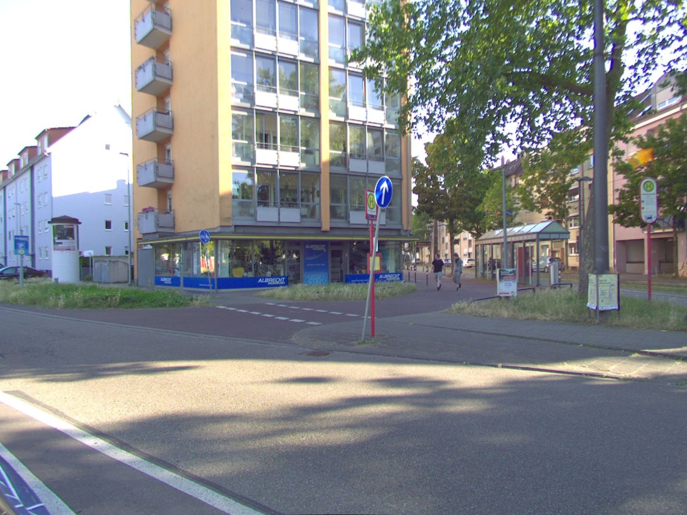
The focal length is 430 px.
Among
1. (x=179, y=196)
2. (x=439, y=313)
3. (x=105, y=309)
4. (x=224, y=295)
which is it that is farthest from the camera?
(x=179, y=196)

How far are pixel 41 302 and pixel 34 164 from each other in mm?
38572

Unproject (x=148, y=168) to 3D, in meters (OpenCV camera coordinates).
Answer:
(-10.99, -4.93, 24.08)

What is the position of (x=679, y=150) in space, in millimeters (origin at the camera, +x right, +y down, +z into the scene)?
(20911, -6460, 26849)

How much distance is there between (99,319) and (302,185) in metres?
13.1

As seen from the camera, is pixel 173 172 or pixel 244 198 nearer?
pixel 244 198

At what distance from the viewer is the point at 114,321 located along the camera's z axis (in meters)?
11.9

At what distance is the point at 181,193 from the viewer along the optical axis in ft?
77.6

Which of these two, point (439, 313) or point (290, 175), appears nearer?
point (439, 313)

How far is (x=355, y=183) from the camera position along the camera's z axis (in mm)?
24617

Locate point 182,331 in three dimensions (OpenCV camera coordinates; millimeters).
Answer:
(-3841, 1709, 10178)

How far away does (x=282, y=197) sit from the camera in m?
23.1

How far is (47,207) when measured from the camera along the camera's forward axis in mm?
43408

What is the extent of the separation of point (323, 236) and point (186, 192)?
7.93 meters

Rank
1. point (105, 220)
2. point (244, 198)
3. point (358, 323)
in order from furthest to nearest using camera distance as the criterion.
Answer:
1. point (105, 220)
2. point (244, 198)
3. point (358, 323)

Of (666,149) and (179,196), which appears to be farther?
(666,149)

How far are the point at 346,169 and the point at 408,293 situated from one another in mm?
7434

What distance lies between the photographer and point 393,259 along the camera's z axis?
25591 mm

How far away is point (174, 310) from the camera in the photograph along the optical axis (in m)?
14.3

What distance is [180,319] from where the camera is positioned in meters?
12.2

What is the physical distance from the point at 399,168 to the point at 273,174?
286 inches

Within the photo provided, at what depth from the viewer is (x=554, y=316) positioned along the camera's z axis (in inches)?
445

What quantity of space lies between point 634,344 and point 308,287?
1343 cm
